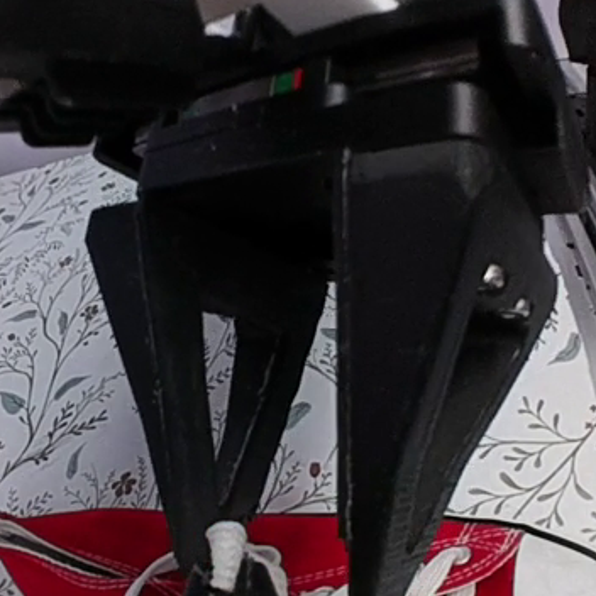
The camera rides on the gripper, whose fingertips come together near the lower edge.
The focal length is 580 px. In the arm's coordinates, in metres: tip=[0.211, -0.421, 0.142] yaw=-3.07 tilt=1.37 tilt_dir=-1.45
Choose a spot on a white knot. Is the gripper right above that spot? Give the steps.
White knot: pixel (227, 537)
Spot straight below the gripper: (230, 585)
Gap right in the image ≈ 0.001 m
Gap up in the image ≈ 0.008 m
Image right, in the arm's axes = (cos(yaw), sin(yaw)) = (cos(-3.07), sin(-3.07)) = (-0.997, -0.072)
Image up, in the arm's axes = (-sin(yaw), cos(yaw)) = (0.072, -0.997)
Move = gap right × image right + gap up × image up = 0.001 × (-0.997, -0.072) + 0.008 × (0.072, -0.997) = (0.000, -0.008) m
Goal = tip + move = (0.211, -0.421) + (0.000, -0.008) = (0.211, -0.429) m
Distance to move = √(0.000² + (-0.008)²) = 0.008 m
Lined up (within 0.02 m)? 0.008 < 0.02, so yes
